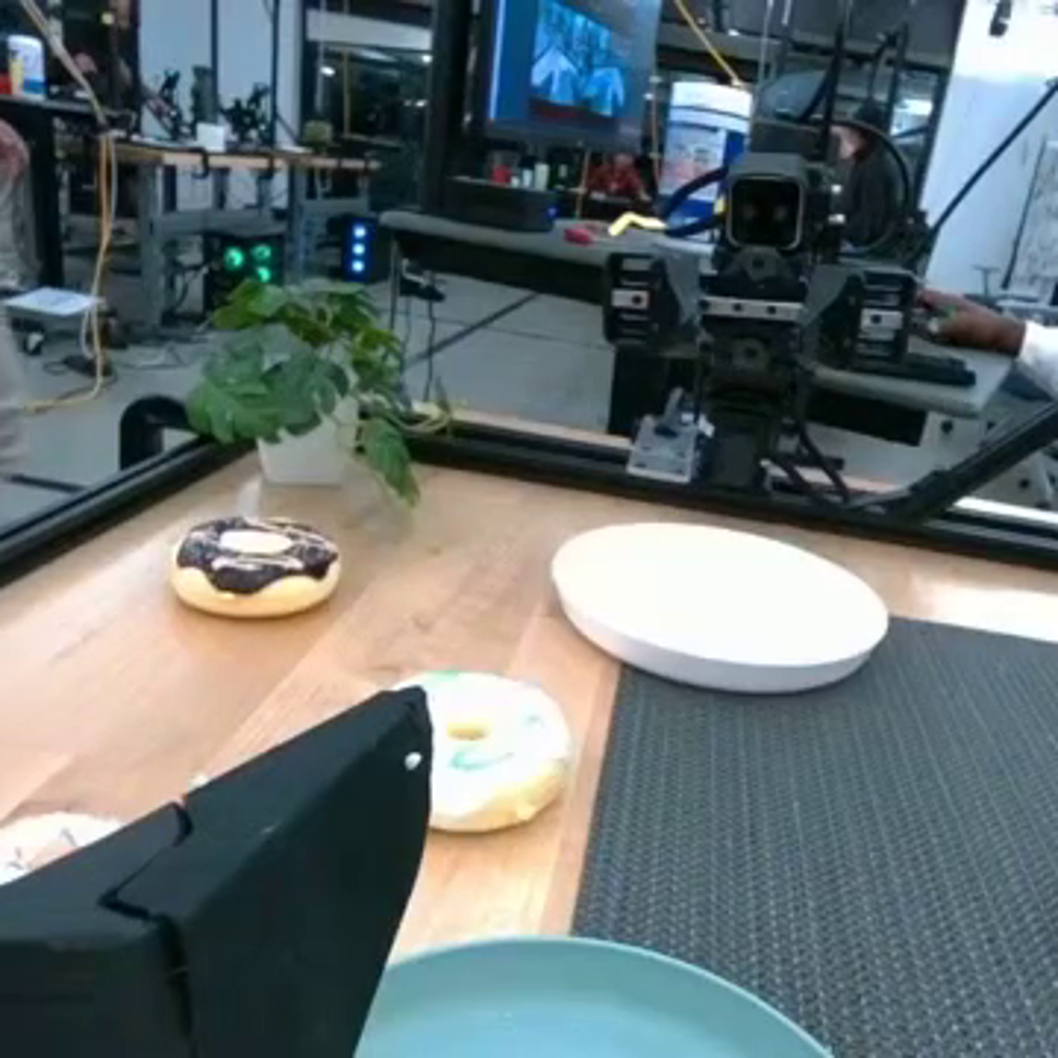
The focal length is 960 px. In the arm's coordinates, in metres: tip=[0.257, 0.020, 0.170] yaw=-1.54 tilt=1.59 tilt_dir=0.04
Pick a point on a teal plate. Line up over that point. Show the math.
Teal plate: pixel (551, 997)
Where the gripper would land: below the picture
Gap right in the picture ≈ -0.018 m
Gap up in the picture ≈ 0.124 m
Picture right, in the arm's axes = (cos(yaw), sin(yaw)) = (cos(-1.54), sin(-1.54)) = (0.031, -1.000)
Picture up, in the arm's axes = (-sin(yaw), cos(yaw)) = (1.000, 0.031)
Move = gap right × picture right + gap up × picture up = -0.018 × (0.031, -1.000) + 0.124 × (1.000, 0.031) = (0.123, 0.022) m
Goal = tip + move = (0.257, 0.020) + (0.123, 0.022) = (0.380, 0.042) m
Distance to move = √(0.123² + 0.022²) = 0.125 m
Lined up before the move (within 0.02 m)? 0.125 ≥ 0.02, so no
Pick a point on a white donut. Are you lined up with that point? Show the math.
White donut: pixel (504, 745)
Where the gripper would land: below the picture
Gap right in the picture ≈ -0.052 m
Gap up in the picture ≈ 0.235 m
Picture right, in the arm's axes = (cos(yaw), sin(yaw)) = (cos(-1.54), sin(-1.54)) = (0.031, -1.000)
Picture up, in the arm's axes = (-sin(yaw), cos(yaw)) = (1.000, 0.031)
Move = gap right × picture right + gap up × picture up = -0.052 × (0.031, -1.000) + 0.235 × (1.000, 0.031) = (0.233, 0.059) m
Goal = tip + move = (0.257, 0.020) + (0.233, 0.059) = (0.490, 0.079) m
Distance to move = √(0.233² + 0.059²) = 0.240 m
Lined up (within 0.02 m)? 0.240 ≥ 0.02, so no
